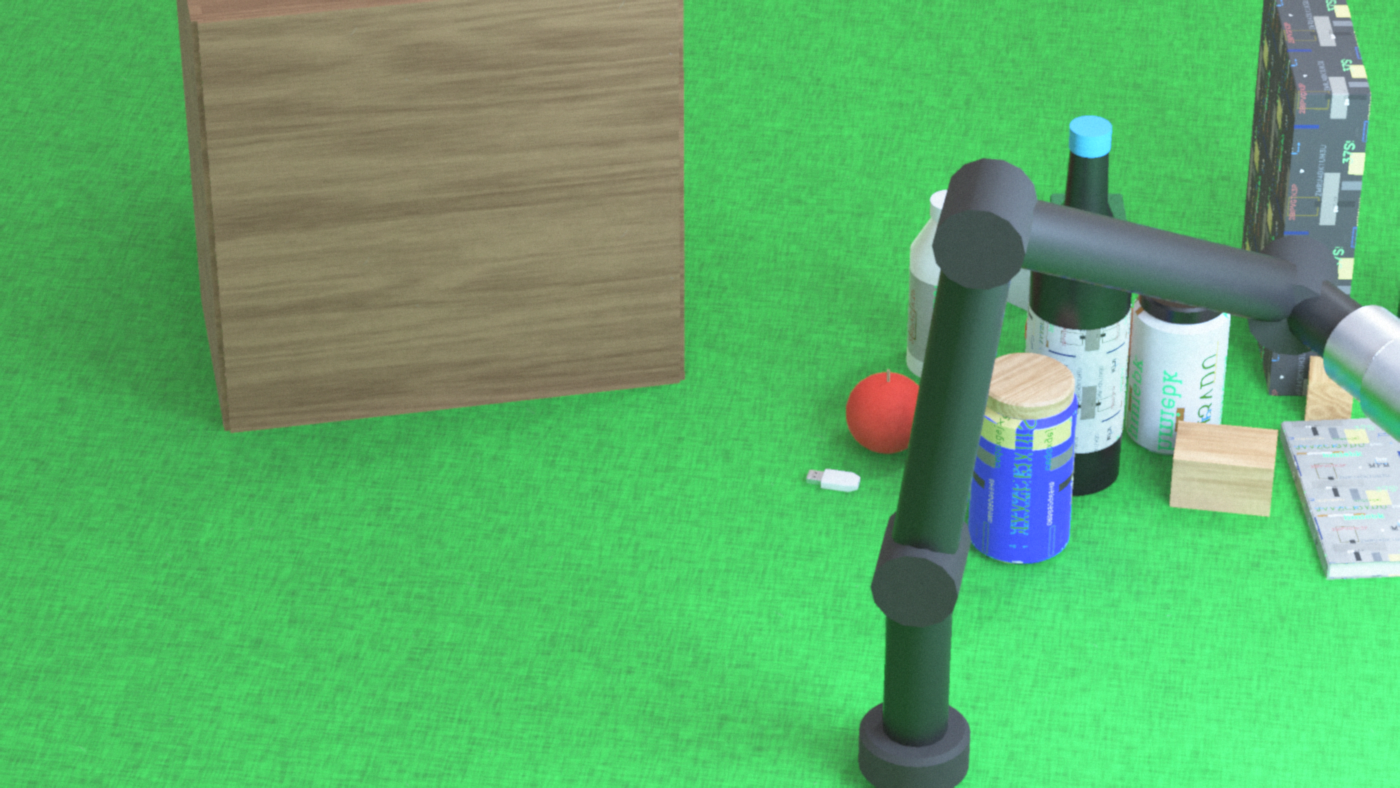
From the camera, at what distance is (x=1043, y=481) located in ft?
9.600

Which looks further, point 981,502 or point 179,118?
point 179,118

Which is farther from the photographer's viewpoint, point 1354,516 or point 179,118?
point 179,118

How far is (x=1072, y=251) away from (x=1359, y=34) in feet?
3.796

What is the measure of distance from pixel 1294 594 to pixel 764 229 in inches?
24.86

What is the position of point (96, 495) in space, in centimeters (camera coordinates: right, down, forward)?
(-45.6, 7.7, 304.6)

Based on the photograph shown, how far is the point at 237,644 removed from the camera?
2894 millimetres

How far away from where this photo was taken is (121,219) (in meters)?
3.374

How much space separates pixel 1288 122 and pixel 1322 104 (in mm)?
47

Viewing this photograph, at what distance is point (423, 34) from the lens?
295.3 centimetres

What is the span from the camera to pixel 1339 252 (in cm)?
308.0

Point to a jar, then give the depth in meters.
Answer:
(1174, 370), 3.037 meters

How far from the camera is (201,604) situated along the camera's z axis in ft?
9.625

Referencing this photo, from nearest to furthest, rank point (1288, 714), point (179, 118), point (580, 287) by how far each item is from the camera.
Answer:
point (1288, 714), point (580, 287), point (179, 118)

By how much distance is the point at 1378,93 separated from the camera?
3.546 metres

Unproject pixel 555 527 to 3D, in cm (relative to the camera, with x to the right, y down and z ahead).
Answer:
(-10.8, 10.0, 301.2)

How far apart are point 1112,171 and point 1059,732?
0.763 m

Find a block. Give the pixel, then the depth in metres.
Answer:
[1223,468], 3.006 metres

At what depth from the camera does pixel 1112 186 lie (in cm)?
341.7
